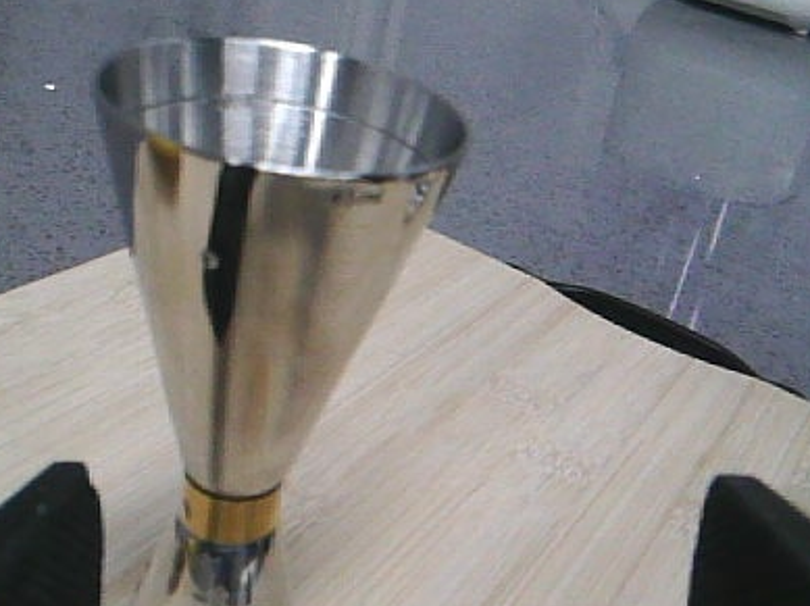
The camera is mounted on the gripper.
<question>Along the gripper's forward direction, how far do the fingertips have left to the jigger at column 277, row 221? A rough figure will do.</question>
<answer>9 millimetres</answer>
<question>I'm trying to aim at the jigger at column 277, row 221 — tell me the sideways and up/down shift.
[A] left: 14 millimetres and up: 35 millimetres
[B] left: 14 millimetres and down: 35 millimetres</question>
<answer>[A] left: 14 millimetres and up: 35 millimetres</answer>
